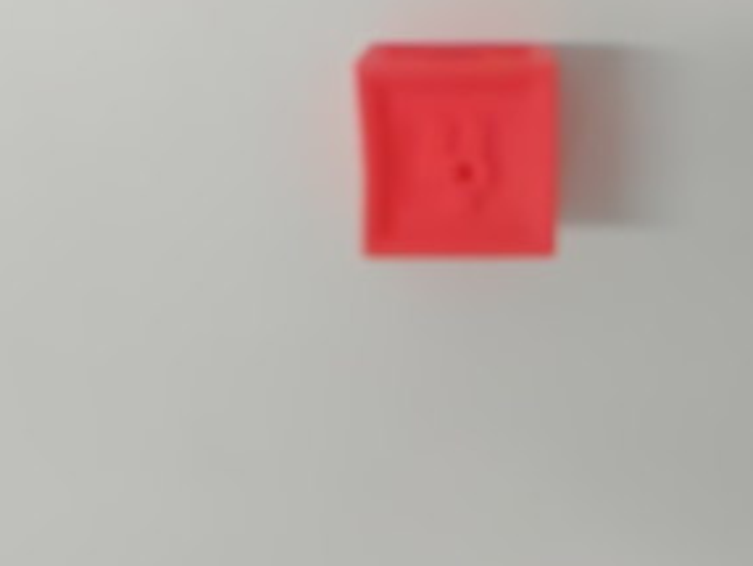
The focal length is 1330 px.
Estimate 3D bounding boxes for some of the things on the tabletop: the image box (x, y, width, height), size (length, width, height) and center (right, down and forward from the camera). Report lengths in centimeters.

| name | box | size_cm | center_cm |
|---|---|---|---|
| red cube | [358, 45, 200, 210] | [5.4, 5.3, 5.0] | [2.4, -4.0, 38.0] |

